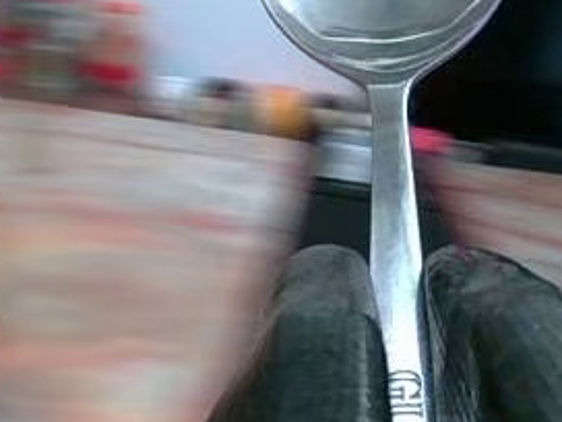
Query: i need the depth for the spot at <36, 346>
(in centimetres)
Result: 37 centimetres
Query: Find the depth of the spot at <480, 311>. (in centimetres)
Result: 7 centimetres
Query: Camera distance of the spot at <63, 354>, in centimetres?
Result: 36 centimetres
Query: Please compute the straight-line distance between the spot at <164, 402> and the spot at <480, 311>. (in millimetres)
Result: 271 millimetres
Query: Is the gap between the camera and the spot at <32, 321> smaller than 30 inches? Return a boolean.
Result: True
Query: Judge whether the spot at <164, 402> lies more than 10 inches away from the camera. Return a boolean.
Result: True
